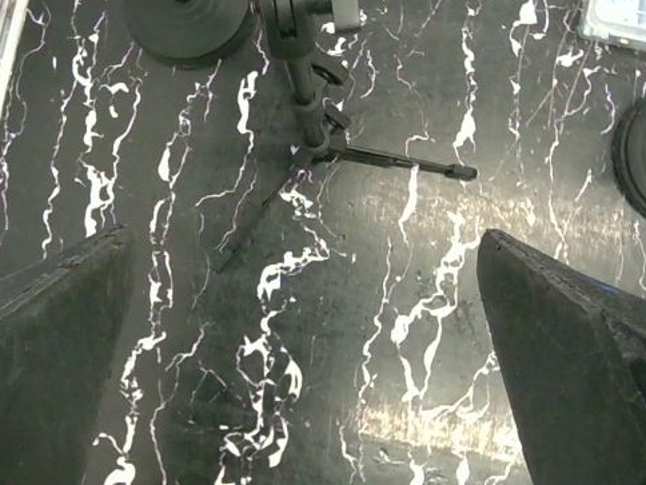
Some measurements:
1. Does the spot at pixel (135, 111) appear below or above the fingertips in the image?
above
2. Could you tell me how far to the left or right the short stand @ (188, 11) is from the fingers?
left: 9.9 cm
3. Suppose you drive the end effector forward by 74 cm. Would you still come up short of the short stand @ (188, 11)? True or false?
false
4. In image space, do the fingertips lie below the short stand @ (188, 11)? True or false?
true
